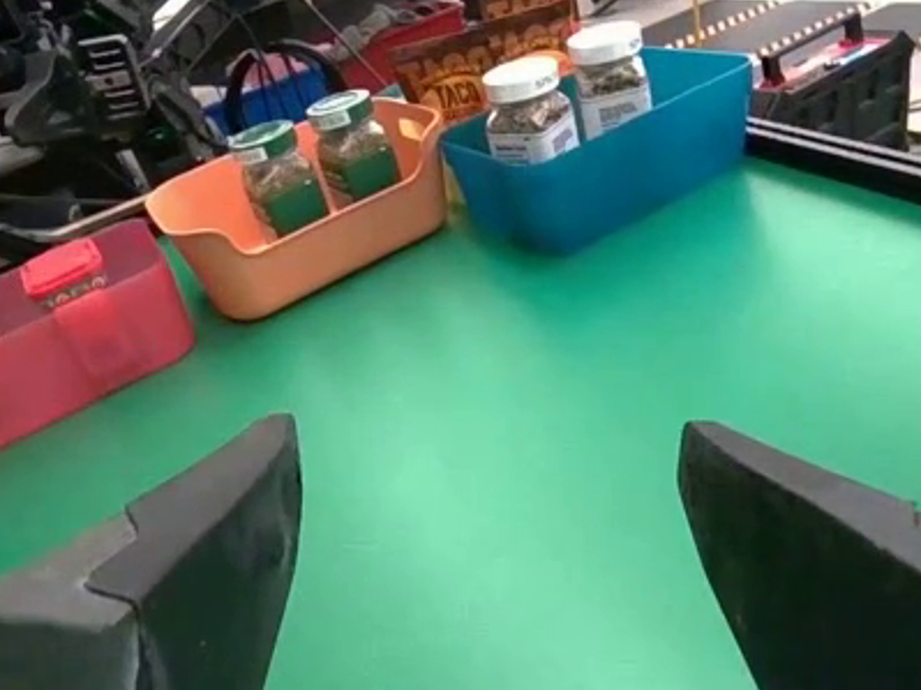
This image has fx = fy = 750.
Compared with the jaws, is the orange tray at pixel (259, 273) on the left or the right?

Left

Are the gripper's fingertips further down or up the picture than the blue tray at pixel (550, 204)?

Down

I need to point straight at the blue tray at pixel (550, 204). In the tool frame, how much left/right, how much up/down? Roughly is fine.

Right by 6cm; down by 4cm

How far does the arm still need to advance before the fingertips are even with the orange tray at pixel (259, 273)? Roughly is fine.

~37cm

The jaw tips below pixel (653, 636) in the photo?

No

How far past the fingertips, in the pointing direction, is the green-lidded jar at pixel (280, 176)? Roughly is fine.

~39cm

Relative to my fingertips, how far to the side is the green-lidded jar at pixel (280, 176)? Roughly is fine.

Left by 10cm

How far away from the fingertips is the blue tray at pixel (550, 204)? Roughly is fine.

~35cm

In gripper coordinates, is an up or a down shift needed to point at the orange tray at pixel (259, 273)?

Down

